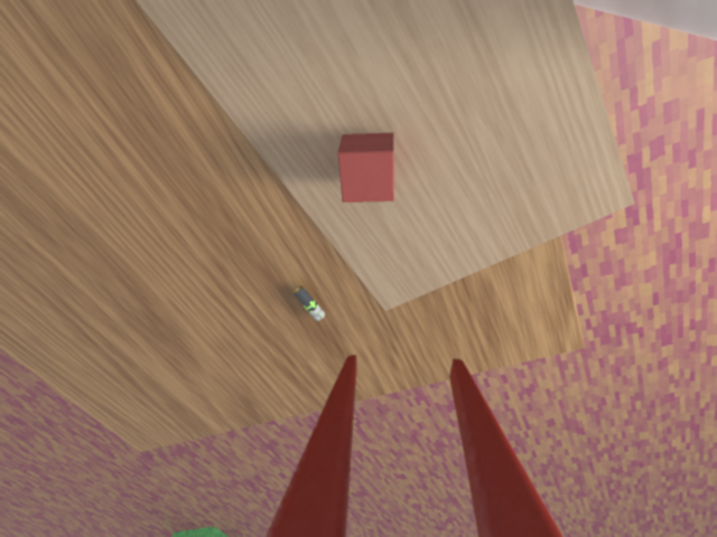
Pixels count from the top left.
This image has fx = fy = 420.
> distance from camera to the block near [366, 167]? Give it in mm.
Measured from the camera, the block near [366, 167] is 358 mm away.
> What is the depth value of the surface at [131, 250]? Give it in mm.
The photo places the surface at [131, 250] at a depth of 489 mm.
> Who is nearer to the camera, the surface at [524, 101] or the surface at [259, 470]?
The surface at [524, 101] and the surface at [259, 470] differ in depth, and the closer of them is the surface at [524, 101].
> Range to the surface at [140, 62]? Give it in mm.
The camera depth at the surface at [140, 62] is 365 mm.
